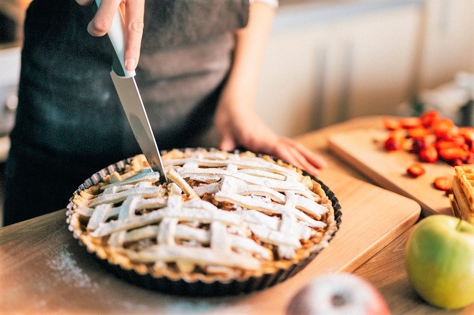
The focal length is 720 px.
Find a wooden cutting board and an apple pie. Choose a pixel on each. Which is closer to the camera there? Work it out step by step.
Wooden cutting board: pixel (392, 168), depth: about 85.0 cm
Apple pie: pixel (204, 217), depth: about 65.5 cm
Depths: 65.5 < 85.0
Closer: apple pie
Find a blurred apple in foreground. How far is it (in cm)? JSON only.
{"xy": [338, 296], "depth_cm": 58.5}
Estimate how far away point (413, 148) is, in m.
0.881
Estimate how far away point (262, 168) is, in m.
0.753
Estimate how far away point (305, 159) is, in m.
0.849
